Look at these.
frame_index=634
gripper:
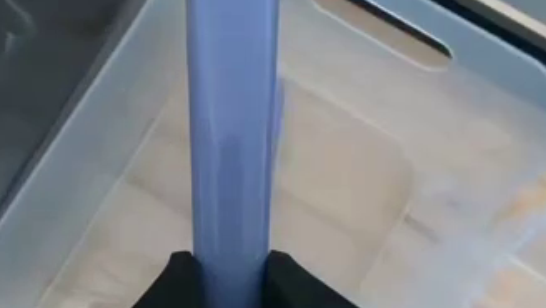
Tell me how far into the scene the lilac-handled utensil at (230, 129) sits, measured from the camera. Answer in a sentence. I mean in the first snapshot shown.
It's roughly 3.6 inches from the lens.

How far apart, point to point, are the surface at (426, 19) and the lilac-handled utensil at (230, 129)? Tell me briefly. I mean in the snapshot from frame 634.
~4.9 inches

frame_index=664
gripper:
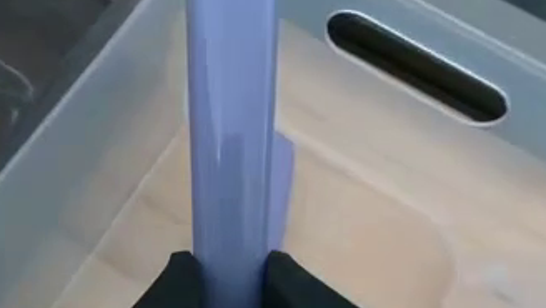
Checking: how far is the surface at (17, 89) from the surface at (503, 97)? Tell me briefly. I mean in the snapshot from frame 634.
Somewhere around 8.9 inches.

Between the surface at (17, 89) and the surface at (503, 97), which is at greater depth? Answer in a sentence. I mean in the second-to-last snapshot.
The surface at (503, 97) is further.

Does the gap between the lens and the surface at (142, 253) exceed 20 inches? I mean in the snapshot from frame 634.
No

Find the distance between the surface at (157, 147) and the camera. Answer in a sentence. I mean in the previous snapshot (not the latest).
The surface at (157, 147) sits about 9.5 inches away.

